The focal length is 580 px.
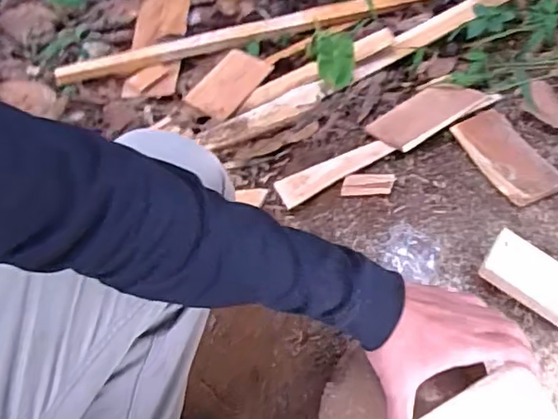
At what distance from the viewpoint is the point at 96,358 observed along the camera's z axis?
1.568ft

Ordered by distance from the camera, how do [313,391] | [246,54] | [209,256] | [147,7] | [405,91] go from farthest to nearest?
[147,7] → [246,54] → [405,91] → [313,391] → [209,256]

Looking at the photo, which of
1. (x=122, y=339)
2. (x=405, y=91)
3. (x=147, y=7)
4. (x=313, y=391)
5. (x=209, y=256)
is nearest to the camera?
(x=209, y=256)

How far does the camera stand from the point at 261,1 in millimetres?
1358

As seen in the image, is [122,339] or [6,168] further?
[122,339]

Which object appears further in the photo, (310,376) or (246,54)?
(246,54)

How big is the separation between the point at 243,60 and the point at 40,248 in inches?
34.98

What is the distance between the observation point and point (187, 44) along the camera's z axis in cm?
120.9

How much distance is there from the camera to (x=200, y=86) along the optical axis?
1178mm

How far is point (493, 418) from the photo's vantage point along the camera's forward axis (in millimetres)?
474

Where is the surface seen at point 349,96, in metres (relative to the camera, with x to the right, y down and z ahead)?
(0.131, -0.205, 1.050)

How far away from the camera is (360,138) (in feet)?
3.063

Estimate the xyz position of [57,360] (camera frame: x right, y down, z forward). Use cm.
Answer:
(-16.6, 11.5, 47.3)

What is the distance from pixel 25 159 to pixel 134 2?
1.065 meters

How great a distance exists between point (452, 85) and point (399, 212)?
1.003 feet

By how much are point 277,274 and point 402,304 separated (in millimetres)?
113

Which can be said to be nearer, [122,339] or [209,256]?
[209,256]

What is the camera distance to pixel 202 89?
117.5 cm

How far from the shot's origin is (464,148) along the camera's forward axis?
84.5 cm

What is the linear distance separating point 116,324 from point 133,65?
82.9 cm

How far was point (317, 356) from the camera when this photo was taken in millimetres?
697

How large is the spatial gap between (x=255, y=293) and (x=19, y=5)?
1.109 meters

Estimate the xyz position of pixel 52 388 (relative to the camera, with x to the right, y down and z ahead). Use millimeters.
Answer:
(-169, 136, 473)
